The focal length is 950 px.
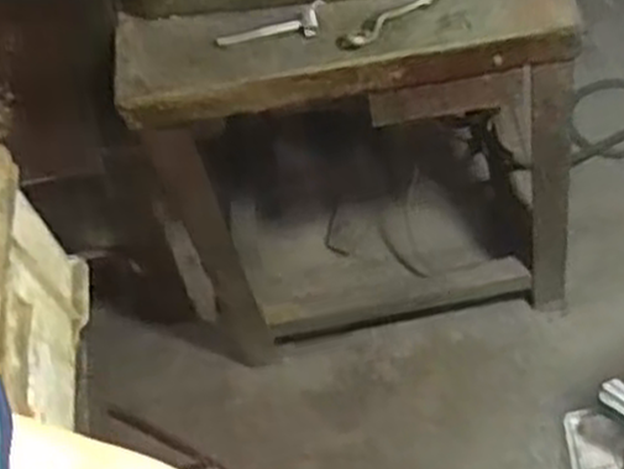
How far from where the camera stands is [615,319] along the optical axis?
1450 mm

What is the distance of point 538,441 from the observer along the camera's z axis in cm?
145.1

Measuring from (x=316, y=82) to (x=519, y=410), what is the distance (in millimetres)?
690

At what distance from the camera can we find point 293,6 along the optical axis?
1071 millimetres

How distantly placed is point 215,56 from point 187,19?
0.052 metres

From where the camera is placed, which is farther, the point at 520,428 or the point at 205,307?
the point at 205,307

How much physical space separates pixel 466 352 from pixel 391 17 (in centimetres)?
66.6

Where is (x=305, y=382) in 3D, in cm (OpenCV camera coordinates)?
(-0.9, 24.6, 158.1)

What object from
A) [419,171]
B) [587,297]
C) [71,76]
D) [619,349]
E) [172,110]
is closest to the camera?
[172,110]

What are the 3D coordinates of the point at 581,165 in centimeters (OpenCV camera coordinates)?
(50.6, -13.1, 173.7)

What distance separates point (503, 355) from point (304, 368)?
0.331 meters

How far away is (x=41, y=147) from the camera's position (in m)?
1.347

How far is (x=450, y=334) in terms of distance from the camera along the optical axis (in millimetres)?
1561

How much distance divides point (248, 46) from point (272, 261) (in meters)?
0.641

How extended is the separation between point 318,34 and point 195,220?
1.928 ft

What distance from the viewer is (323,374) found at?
1.583 meters

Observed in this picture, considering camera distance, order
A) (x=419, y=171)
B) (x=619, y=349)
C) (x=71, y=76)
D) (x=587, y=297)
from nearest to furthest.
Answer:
(x=71, y=76), (x=619, y=349), (x=587, y=297), (x=419, y=171)

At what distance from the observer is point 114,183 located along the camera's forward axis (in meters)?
1.311

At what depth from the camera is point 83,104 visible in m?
1.266

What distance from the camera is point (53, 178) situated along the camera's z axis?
134.3cm

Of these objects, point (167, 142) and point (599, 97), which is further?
point (599, 97)

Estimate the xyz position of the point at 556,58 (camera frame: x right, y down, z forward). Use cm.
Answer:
(28.1, -20.3, 107.0)

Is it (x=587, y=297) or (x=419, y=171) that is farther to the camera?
(x=419, y=171)
